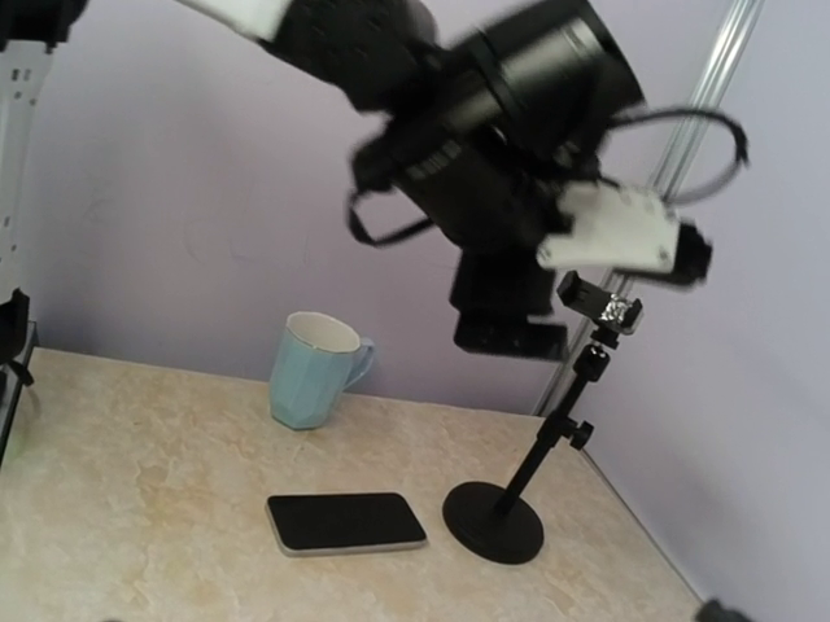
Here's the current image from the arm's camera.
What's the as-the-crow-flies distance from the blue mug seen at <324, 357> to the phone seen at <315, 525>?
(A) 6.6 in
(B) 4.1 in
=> (A) 6.6 in
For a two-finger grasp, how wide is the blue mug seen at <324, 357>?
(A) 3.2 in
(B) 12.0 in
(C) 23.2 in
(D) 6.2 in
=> (A) 3.2 in
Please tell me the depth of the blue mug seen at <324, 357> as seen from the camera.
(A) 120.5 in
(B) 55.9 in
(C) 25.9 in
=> (C) 25.9 in
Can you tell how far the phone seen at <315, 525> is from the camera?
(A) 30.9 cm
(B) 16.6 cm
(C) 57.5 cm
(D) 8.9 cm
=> (C) 57.5 cm
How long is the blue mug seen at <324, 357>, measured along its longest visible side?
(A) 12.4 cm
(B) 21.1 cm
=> (A) 12.4 cm
